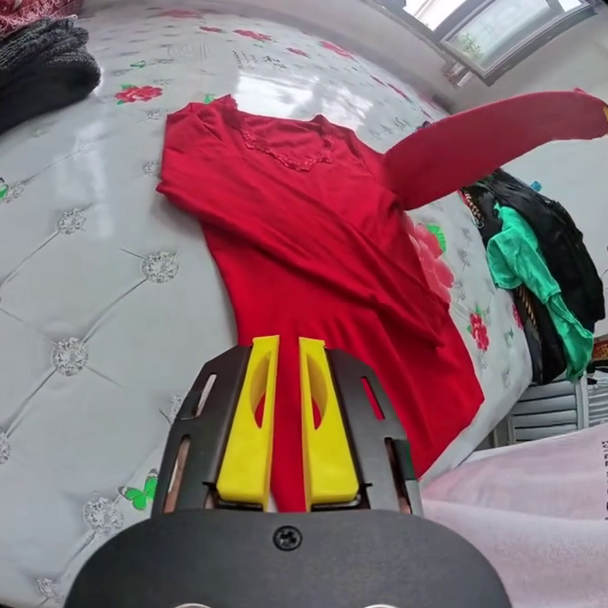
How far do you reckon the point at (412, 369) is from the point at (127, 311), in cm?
Straight line: 29.5 cm.

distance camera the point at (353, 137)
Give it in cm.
The camera is 41.7 cm from the point at (353, 137).

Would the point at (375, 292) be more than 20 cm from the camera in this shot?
Yes

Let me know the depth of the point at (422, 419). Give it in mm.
The camera is 248 mm from the point at (422, 419).

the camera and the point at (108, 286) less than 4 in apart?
No

